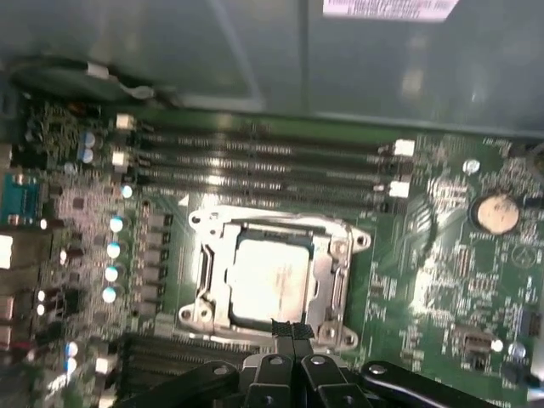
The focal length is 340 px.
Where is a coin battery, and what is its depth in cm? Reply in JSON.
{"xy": [497, 213], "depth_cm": 17.4}
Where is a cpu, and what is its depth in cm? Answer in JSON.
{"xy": [268, 281], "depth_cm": 18.5}
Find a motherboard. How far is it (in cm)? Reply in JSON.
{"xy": [425, 281], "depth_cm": 18.4}
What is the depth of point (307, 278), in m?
0.183
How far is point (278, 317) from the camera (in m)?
0.185
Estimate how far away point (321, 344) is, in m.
0.187
